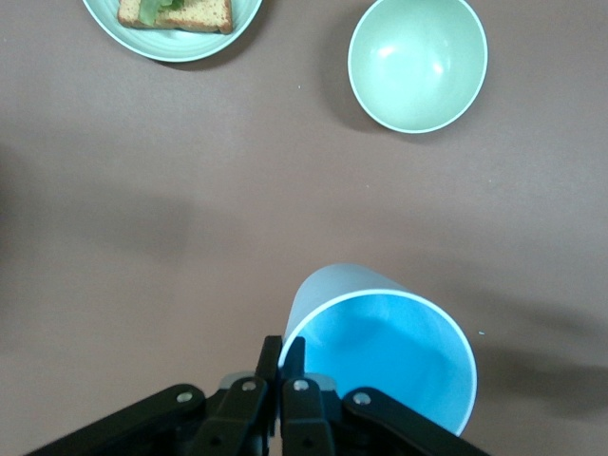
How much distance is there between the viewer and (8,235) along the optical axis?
44.2cm

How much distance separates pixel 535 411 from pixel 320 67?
1.737ft

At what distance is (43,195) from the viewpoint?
433 millimetres

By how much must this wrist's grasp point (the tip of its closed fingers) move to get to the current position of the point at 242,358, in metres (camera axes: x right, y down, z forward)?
(-0.073, 0.103, 0.315)

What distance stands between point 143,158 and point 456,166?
364mm

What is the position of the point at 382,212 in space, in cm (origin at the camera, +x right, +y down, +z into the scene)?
(9.0, -2.4, 44.1)

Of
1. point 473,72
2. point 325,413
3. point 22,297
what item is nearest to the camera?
point 325,413

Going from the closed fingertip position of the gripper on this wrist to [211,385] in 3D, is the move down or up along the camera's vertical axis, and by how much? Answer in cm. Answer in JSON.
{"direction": "down", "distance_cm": 14.1}

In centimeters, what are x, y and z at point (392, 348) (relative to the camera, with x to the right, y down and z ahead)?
(4.8, 6.4, 20.4)

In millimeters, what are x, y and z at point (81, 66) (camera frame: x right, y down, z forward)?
(-250, -184, 403)

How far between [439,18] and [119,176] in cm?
38.8

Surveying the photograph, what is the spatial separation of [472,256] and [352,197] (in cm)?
16.7

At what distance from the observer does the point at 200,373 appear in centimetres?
48.3

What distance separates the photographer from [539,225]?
44.5 centimetres

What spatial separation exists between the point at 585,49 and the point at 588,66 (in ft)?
0.061

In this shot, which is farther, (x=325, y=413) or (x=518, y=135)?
(x=518, y=135)

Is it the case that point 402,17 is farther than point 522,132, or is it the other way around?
point 522,132

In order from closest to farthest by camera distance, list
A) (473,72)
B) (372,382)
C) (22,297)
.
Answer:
(372,382), (473,72), (22,297)

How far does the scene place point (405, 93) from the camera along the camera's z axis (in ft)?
1.314

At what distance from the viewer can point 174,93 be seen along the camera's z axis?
1.345 ft

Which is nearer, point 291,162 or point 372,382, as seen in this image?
point 372,382

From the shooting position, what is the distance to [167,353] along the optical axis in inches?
18.77

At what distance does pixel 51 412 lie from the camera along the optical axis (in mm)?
494

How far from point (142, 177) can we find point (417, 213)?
32.8cm

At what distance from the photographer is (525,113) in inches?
16.45

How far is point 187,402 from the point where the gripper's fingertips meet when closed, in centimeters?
6.3

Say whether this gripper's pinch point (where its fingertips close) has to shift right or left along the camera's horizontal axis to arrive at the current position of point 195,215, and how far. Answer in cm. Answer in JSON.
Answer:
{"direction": "left", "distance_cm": 12.3}
